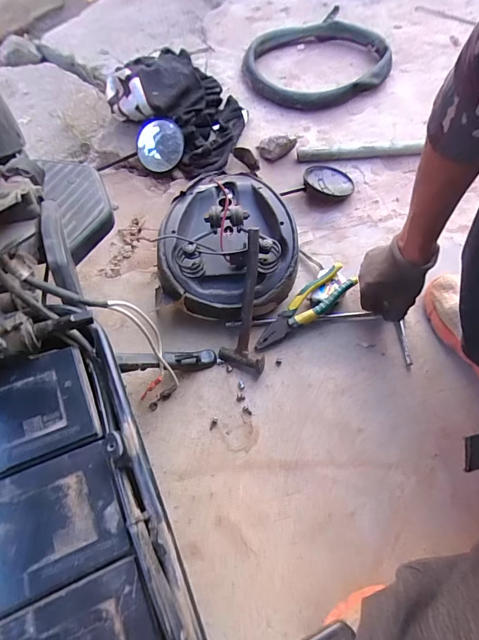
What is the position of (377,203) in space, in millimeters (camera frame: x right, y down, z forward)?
(271, -228, 737)

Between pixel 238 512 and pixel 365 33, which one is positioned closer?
pixel 238 512

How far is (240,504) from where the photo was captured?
514mm

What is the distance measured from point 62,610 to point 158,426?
279 mm

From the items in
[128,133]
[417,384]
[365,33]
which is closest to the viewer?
[417,384]

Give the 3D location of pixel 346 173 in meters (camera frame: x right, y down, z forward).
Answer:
(0.222, -0.303, 0.777)

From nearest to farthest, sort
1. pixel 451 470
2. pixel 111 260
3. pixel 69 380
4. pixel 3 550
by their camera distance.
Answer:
pixel 3 550
pixel 69 380
pixel 451 470
pixel 111 260

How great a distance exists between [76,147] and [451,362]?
1.033 metres

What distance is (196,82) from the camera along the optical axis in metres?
0.787

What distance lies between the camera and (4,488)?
12.53 inches

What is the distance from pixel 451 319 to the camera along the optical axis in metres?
0.577

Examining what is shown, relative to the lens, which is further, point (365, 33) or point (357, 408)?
point (365, 33)

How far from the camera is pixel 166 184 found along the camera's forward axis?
31.24 inches

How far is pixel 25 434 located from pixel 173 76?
0.731 meters

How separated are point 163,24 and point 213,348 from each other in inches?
44.20

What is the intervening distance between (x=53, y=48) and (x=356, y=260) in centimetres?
117.2

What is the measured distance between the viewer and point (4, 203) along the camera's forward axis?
1.040ft

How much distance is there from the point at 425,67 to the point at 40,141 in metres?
1.007

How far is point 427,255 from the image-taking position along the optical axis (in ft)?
1.635

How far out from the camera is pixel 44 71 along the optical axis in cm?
109.8

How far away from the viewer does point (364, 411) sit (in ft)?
1.845

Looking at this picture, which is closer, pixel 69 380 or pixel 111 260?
pixel 69 380

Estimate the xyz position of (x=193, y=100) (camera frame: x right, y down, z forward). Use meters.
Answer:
(-0.095, -0.456, 0.780)
